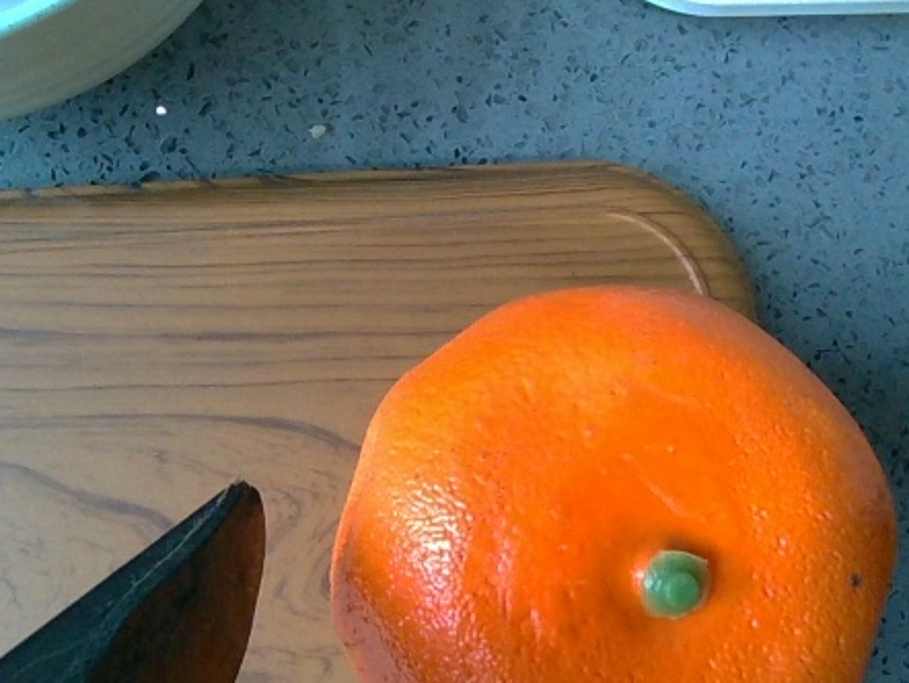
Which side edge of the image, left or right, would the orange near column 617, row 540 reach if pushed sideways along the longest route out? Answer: left
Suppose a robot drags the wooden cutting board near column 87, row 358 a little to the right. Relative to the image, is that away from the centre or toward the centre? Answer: toward the centre
